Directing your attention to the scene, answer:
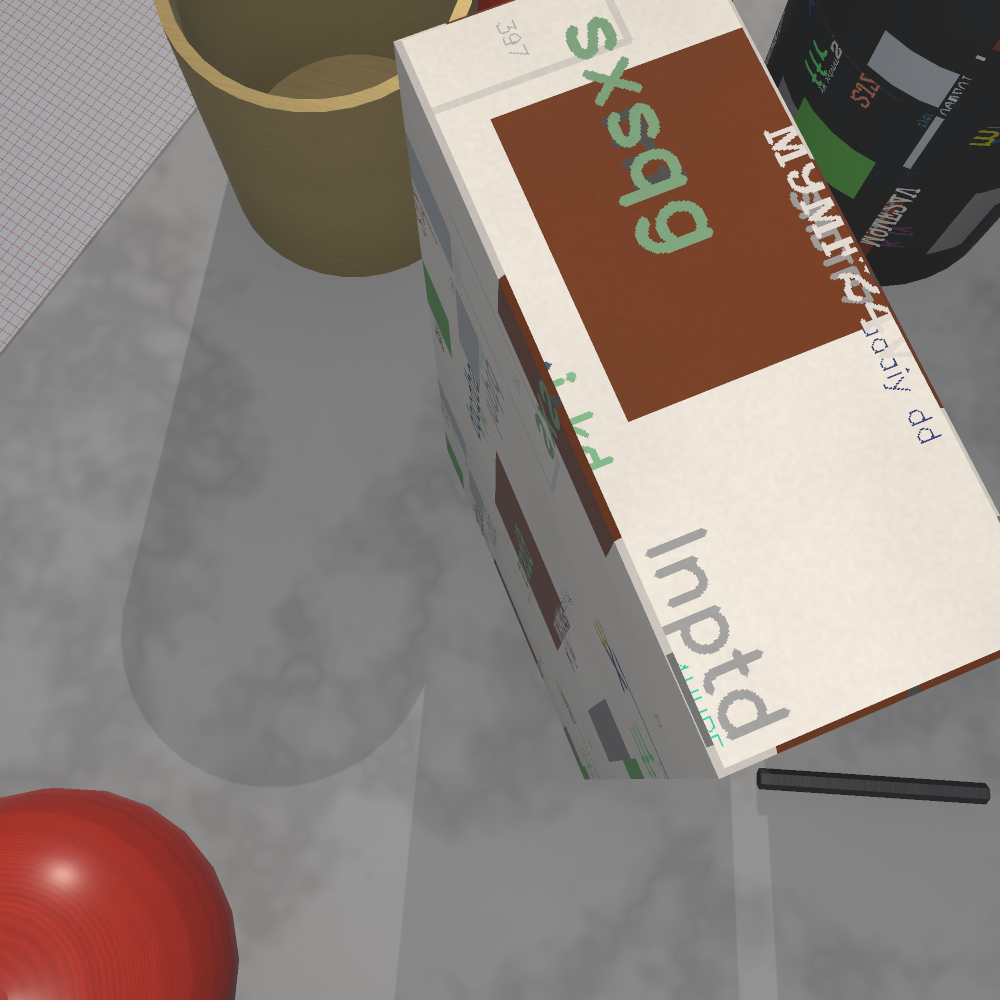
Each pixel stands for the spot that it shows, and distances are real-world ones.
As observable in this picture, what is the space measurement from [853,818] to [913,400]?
18.9 cm

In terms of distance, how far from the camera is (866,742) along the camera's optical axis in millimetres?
292

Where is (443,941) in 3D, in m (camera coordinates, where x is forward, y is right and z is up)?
(0.281, -0.014, -0.106)

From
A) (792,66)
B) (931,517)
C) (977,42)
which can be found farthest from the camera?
(792,66)

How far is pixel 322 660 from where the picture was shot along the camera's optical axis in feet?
0.972

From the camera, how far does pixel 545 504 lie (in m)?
0.165

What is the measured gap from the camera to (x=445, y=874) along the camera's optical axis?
28.4 centimetres

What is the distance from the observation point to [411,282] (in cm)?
32.0

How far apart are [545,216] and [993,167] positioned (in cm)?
16.4

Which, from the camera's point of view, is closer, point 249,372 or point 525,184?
point 525,184

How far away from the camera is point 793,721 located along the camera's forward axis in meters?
0.119

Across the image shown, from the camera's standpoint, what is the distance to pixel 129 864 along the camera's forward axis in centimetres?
23.0

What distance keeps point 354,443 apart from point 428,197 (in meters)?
0.155

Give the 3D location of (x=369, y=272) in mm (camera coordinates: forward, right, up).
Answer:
(318, -35, 62)

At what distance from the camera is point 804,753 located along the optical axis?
0.957ft

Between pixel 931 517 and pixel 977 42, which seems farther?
pixel 977 42

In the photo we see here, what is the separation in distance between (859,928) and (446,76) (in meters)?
0.231

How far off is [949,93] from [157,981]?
0.753 ft

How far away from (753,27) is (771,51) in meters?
0.062

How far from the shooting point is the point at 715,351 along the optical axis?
128 millimetres

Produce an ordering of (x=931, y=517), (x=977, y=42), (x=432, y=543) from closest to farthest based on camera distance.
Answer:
(x=931, y=517)
(x=977, y=42)
(x=432, y=543)

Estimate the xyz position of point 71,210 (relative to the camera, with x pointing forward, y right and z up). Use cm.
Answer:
(112.2, -40.9, 27.7)
